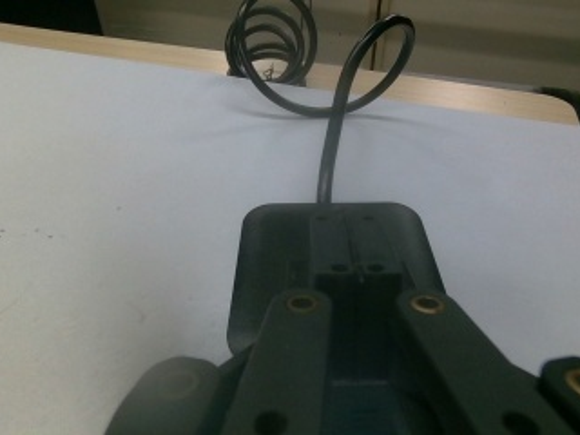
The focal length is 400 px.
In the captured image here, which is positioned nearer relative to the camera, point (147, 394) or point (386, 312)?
point (147, 394)

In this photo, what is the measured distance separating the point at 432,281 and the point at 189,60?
16.03 inches

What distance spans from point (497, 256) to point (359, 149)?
0.368ft

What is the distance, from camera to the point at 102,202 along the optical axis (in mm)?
230

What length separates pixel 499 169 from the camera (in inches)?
9.62

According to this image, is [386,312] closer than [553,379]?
No

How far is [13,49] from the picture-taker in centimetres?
41.0

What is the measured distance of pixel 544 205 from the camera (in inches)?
8.63

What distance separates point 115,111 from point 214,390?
0.30 m

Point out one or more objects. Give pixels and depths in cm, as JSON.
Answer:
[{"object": "box", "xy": [274, 263], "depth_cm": 9.4}]

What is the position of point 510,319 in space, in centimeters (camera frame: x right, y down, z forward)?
(9.5, 4.4, 16.6)

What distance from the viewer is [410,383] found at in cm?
6.9

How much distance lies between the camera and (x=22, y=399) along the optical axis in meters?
0.15

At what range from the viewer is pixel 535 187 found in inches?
9.10

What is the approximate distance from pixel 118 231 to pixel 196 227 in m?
0.04

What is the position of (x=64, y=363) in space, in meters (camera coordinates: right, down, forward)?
(-0.088, 0.057, 0.158)

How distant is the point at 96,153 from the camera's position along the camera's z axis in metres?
0.27

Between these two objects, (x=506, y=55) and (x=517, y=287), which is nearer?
(x=517, y=287)
